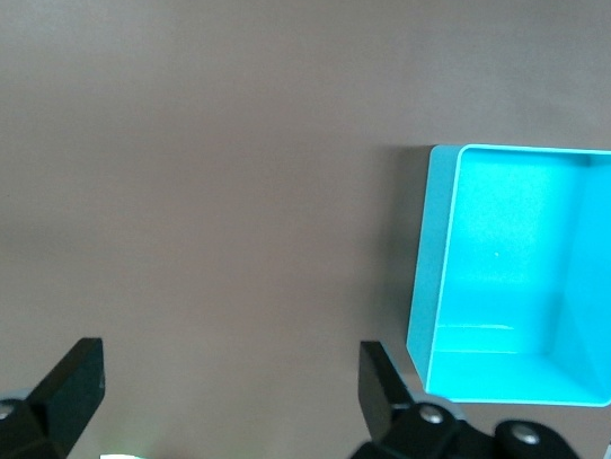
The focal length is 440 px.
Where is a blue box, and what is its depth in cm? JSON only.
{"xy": [515, 320], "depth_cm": 63.0}
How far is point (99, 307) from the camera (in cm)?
60.9
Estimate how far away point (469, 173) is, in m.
0.585
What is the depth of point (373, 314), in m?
0.621
